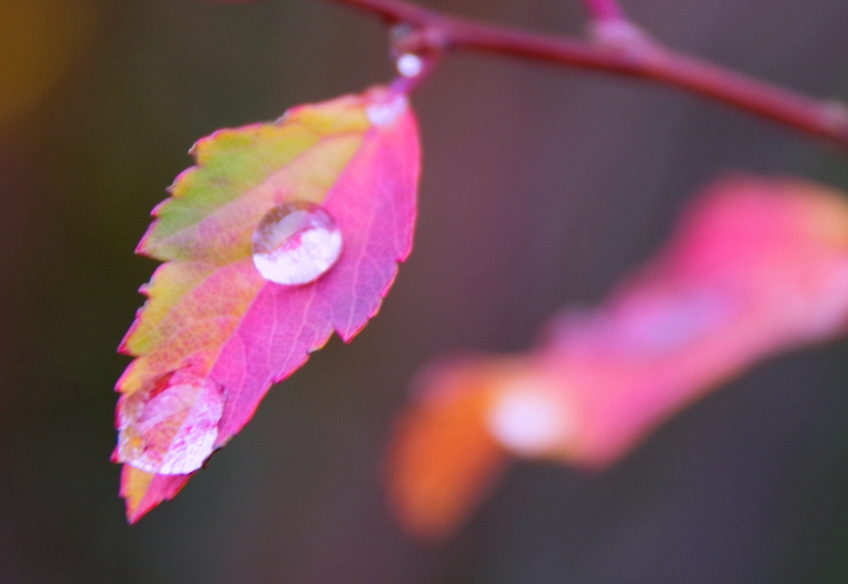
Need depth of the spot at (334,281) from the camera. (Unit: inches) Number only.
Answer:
2.1
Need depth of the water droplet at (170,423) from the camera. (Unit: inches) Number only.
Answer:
2.0
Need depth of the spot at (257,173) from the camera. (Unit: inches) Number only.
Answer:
2.1
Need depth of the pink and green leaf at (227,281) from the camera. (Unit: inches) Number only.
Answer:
2.0
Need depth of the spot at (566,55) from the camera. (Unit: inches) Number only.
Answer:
2.7
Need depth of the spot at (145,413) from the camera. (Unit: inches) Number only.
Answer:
2.0
